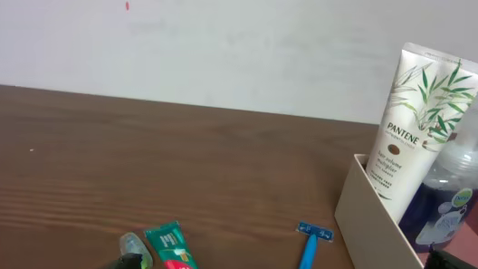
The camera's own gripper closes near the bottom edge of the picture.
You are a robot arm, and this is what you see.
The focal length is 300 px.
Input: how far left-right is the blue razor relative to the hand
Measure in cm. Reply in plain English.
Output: That's 4.4 centimeters to the right.
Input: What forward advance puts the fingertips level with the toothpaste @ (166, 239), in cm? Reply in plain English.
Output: 15.2 centimeters ahead.
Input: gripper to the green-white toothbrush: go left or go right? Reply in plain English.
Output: Hmm, left.
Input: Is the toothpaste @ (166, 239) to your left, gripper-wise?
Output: Yes.
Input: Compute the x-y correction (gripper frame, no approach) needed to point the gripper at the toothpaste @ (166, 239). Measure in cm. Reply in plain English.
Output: It's 10.9 centimeters to the left and 12.0 centimeters down in the gripper's frame.
